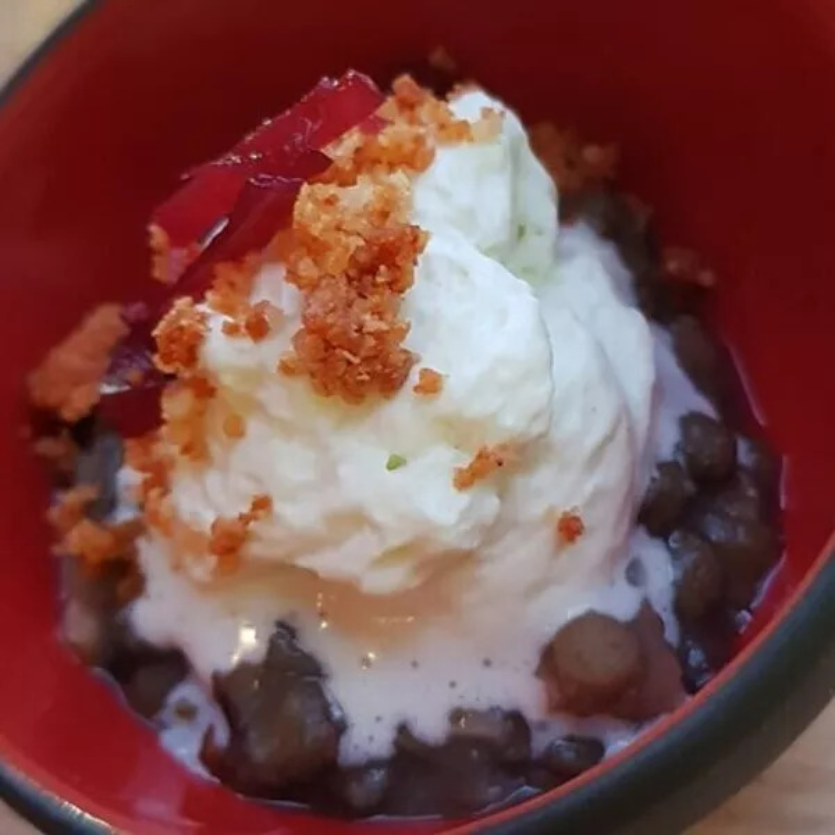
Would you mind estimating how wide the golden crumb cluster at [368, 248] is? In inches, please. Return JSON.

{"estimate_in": 0.5}

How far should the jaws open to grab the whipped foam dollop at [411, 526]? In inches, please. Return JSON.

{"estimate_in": 2.3}

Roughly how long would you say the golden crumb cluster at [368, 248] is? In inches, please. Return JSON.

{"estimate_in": 1.3}

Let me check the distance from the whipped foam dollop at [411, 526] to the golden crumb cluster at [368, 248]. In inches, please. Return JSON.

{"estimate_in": 1.1}

